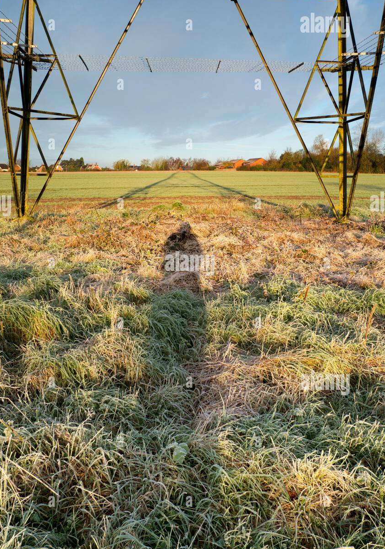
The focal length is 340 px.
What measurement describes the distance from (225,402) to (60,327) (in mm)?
2129

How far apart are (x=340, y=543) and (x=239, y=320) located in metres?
2.64

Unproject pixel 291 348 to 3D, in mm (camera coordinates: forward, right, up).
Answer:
(3698, 1083, -809)

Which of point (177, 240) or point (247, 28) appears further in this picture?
point (247, 28)

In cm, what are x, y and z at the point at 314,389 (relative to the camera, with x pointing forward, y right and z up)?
(300, 109, -103)

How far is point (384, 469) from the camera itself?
2.14 metres

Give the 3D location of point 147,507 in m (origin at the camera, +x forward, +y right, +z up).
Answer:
(1.96, -0.27, -1.38)

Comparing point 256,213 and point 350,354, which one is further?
point 256,213

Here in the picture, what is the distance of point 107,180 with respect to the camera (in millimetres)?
38813

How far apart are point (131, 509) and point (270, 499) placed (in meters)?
0.83

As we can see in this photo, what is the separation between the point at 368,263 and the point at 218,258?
2.94 m

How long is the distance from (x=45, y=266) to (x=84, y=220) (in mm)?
5629

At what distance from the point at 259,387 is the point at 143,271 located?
3.53 metres

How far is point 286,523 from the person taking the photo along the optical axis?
6.05ft

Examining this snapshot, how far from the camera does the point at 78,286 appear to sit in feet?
17.3

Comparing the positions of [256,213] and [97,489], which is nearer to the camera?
[97,489]

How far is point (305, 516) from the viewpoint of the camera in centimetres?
187

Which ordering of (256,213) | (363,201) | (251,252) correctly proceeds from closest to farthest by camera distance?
1. (251,252)
2. (256,213)
3. (363,201)

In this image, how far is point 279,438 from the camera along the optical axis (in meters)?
2.37

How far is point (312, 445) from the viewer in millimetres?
2393

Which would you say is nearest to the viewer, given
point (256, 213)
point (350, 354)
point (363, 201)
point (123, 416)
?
point (123, 416)

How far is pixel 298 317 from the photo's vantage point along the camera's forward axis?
4.31 m

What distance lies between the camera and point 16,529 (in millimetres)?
1752
